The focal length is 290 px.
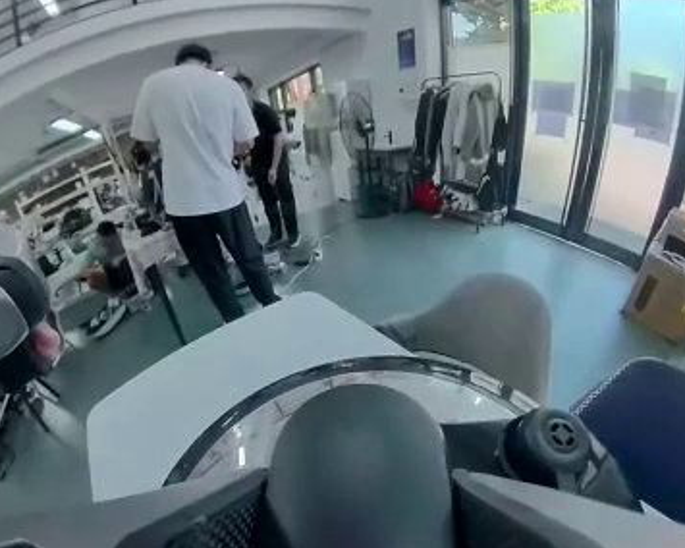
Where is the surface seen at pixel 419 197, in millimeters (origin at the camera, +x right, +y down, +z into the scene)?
(1227, -1251, 4639)

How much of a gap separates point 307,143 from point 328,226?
2.75m

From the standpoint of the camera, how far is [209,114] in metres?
1.65

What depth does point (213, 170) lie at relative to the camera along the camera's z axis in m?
1.77

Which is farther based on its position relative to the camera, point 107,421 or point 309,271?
point 309,271

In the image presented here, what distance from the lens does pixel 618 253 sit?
2703 mm

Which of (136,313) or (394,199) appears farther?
(394,199)

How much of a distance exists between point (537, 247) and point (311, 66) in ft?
20.50

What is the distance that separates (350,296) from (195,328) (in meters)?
1.50

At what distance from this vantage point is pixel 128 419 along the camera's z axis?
1.826ft

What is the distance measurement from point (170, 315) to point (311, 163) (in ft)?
16.48

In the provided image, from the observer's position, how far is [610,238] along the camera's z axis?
9.090ft

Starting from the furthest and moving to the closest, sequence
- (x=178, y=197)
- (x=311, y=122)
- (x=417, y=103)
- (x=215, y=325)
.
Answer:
1. (x=311, y=122)
2. (x=417, y=103)
3. (x=215, y=325)
4. (x=178, y=197)

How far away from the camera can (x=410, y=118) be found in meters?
4.51

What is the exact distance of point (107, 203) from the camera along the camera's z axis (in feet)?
15.81

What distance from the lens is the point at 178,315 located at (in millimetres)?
2846

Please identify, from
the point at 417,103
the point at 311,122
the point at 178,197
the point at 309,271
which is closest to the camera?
the point at 178,197

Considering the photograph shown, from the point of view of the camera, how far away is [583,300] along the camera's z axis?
222.7 cm

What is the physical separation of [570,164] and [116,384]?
5297 millimetres

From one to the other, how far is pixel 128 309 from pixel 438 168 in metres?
4.61

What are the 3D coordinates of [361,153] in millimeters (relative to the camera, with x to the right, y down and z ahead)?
(330, -2173, 5180)

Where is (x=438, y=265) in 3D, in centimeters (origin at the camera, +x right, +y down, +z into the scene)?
(101.7, -10.9, 300.8)

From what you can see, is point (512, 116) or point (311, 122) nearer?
point (512, 116)
